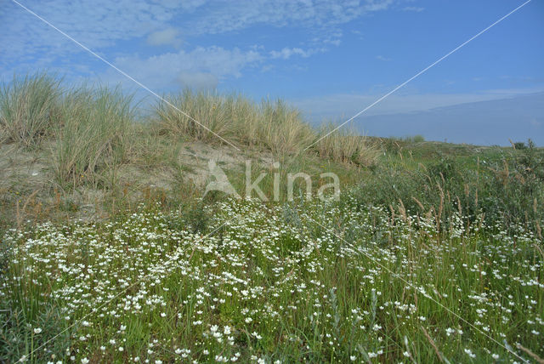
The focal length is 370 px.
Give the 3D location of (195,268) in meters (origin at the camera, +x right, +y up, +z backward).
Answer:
(-0.77, -0.87, -3.71)

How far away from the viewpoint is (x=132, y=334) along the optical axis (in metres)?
2.75

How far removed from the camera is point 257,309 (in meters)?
3.20

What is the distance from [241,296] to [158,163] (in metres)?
5.18

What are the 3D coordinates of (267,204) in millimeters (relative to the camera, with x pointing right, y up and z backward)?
(-87, -421, -6902)

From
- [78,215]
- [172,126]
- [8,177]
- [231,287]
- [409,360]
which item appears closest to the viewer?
[409,360]

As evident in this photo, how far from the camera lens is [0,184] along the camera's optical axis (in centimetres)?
651

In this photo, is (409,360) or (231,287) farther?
(231,287)

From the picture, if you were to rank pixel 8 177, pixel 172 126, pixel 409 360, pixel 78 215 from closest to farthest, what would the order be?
pixel 409 360, pixel 78 215, pixel 8 177, pixel 172 126

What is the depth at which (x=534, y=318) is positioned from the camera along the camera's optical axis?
9.88ft

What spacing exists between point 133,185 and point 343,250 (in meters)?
4.38

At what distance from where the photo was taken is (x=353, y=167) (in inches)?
456

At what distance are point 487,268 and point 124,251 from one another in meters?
4.16

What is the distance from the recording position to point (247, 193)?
7.35 metres

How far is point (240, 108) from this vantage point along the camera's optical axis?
12.1 meters

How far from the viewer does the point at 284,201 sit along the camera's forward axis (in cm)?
708

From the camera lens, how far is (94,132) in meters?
7.20

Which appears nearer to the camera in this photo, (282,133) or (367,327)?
(367,327)

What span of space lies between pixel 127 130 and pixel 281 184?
3.59m

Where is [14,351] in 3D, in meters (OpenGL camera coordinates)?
(-1.69, -1.11, -2.43)

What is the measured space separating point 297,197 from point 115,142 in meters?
4.07

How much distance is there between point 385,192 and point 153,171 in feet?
15.3
